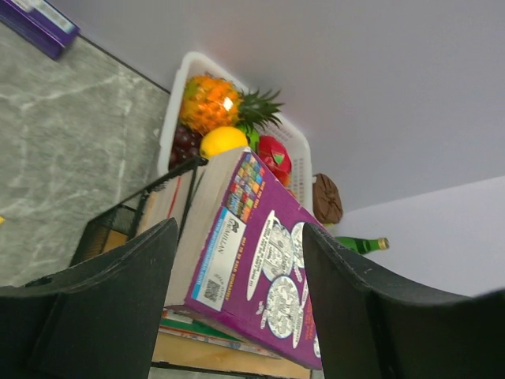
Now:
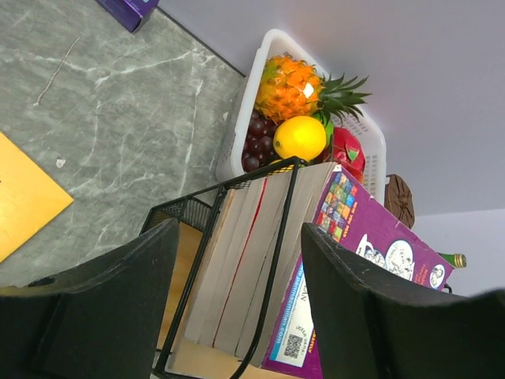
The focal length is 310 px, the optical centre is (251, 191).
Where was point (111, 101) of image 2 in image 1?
[38, 125]
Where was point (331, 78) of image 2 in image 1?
[250, 92]
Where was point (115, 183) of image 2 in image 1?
[48, 201]
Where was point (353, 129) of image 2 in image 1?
[279, 136]
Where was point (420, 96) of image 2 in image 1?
[328, 103]
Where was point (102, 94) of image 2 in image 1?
[28, 119]
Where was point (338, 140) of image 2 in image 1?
[265, 146]
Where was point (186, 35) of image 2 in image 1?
[111, 61]
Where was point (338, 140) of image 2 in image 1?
[264, 147]
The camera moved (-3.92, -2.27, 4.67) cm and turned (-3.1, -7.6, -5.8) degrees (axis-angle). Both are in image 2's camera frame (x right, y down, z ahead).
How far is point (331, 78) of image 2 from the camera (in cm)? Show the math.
Same point in image 1: (250, 92)
Lens distortion: small
Corrected for the turn = (250, 92) rotated by (3.1, 7.6, 5.8) degrees = (303, 75)
Parallax in x = 303 - 331 = -28 px
Pixels from centre = 303 - 251 = 52 px
Depth = (focal length · move right - pixels from centre · move ahead) / parallax = (310 · (-3.92) - 52 · 4.67) / (-28) = (-1215.2 - 242.84) / (-28) = -1458.04 / (-28) = 52.1 cm
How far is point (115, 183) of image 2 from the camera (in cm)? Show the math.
Same point in image 1: (48, 201)
Lens distortion: small
Corrected for the turn = (48, 201) rotated by (3.1, 7.6, 5.8) degrees = (103, 167)
Parallax in y = 167 - 183 = -16 px
Pixels from centre = 167 - 191 = -24 px
Depth = (focal length · move down - pixels from centre · move ahead) / parallax = (310 · (-2.27) - (-24) · 4.67) / (-16) = (-703.7 - (-112.08)) / (-16) = -591.62 / (-16) = 37.0 cm
